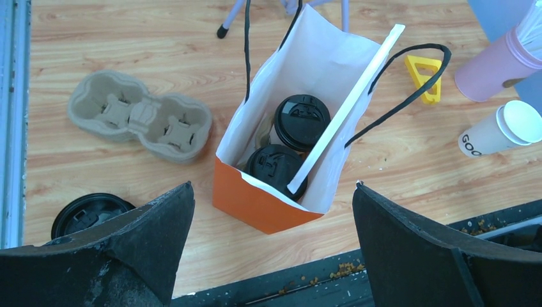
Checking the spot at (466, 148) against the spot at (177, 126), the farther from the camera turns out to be the spot at (466, 148).
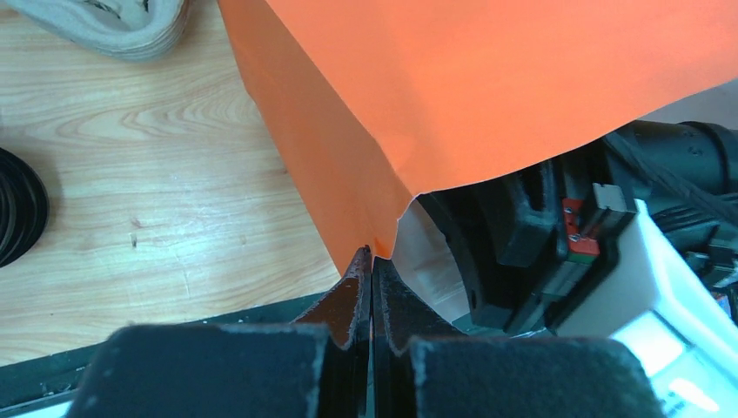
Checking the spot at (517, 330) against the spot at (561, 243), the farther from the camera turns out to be the spot at (517, 330).
